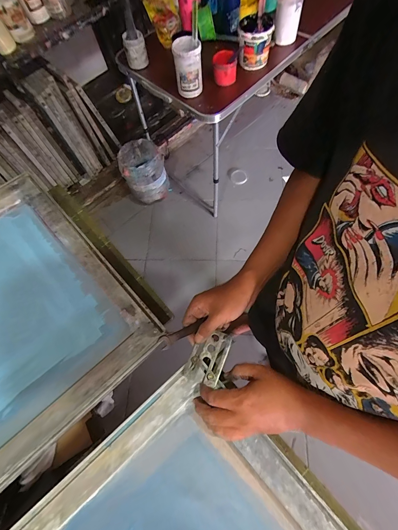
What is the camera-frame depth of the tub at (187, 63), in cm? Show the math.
Edge pixels: (186, 35), (188, 98)
Real span across the line of sight ≈ 22.5 cm
Span in pixels = sqrt((188 - 186)^2 + (98 - 35)^2) = 63 px
Focal length ≈ 270 px
Distance = focal length * real span / span in pixels = 270 * 22.5 / 63 = 96.4 cm
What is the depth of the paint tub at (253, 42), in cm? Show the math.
Edge pixels: (255, 15), (257, 70)
Real span across the line of sight ≈ 20.2 cm
Span in pixels = sqrt((257 - 255)^2 + (70 - 15)^2) = 55 px
Distance = focal length * real span / span in pixels = 270 * 20.2 / 55 = 99.2 cm
